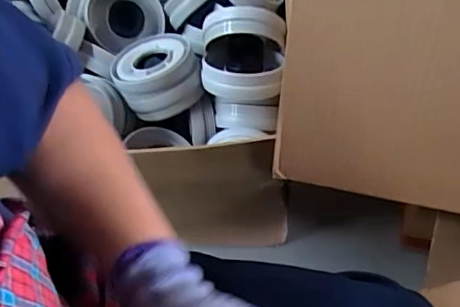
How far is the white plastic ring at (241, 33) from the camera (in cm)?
68.8
